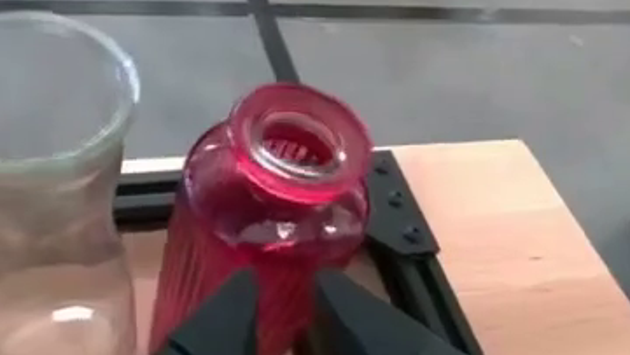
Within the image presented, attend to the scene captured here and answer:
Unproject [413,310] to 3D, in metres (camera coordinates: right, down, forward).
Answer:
(0.042, 0.059, 0.256)

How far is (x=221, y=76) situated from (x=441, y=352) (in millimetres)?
1596

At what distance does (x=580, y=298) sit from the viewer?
1.013ft

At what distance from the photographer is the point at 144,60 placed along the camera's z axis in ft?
5.097

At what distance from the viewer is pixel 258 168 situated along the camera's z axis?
125 mm

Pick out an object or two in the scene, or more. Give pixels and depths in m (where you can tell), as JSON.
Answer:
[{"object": "clear vase", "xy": [18, 194]}, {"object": "red ribbed vase", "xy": [263, 212], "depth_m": 0.133}]

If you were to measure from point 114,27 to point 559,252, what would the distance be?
5.074ft

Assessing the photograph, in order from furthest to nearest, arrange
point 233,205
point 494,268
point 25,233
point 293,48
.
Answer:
point 293,48 > point 494,268 > point 233,205 > point 25,233

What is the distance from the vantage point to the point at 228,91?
1.577 m

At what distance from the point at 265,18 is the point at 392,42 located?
43.3 cm

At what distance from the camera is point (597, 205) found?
169.3 centimetres

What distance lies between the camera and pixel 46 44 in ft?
0.393

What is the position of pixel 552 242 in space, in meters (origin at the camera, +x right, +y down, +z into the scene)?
(0.127, 0.036, 0.328)

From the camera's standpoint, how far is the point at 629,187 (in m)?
1.781

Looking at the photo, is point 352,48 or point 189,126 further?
point 352,48

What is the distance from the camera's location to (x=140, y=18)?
65.52 inches

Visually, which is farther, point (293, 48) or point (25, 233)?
point (293, 48)

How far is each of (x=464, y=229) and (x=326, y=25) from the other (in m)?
1.677
